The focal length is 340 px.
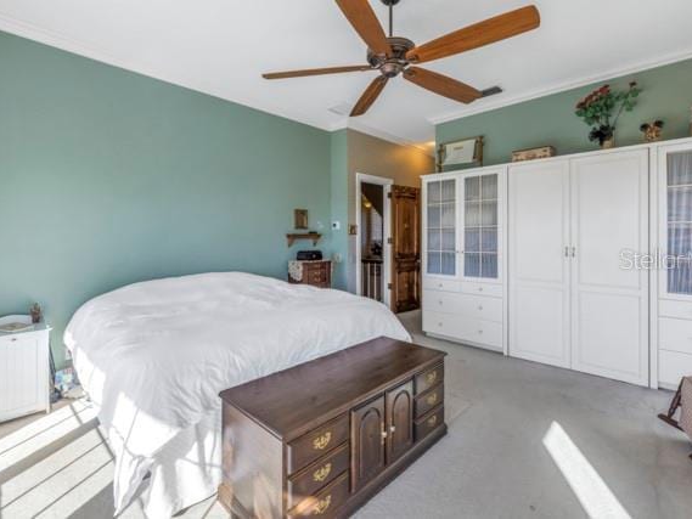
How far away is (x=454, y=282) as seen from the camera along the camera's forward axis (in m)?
4.16

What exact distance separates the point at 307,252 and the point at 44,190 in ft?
8.70

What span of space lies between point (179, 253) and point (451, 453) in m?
3.00

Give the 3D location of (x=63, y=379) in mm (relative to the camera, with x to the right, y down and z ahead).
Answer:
(-2272, 968, 2769)

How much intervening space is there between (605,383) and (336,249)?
333 centimetres

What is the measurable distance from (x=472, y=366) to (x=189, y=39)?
153 inches

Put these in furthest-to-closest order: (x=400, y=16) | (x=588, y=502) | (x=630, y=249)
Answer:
(x=630, y=249)
(x=400, y=16)
(x=588, y=502)

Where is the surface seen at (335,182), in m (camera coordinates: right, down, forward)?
(-0.16, -1.12, 5.00)

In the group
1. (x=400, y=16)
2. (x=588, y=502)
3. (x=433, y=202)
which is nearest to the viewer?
(x=588, y=502)

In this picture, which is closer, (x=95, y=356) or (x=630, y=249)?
(x=95, y=356)

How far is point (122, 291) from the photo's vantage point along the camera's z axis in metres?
2.74

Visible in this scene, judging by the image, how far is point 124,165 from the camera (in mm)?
3128

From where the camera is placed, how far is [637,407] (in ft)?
8.48

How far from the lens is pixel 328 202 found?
503 cm

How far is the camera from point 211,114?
3.70m

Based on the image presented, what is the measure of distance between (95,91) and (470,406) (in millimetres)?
4059

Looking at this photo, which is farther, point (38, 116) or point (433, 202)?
point (433, 202)

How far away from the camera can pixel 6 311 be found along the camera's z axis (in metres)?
2.61

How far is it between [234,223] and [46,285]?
174cm

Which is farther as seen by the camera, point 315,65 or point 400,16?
point 315,65

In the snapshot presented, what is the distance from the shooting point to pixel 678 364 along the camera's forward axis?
279cm

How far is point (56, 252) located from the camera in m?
2.80

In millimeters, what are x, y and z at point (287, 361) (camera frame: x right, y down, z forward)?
(-336, 587, 1979)
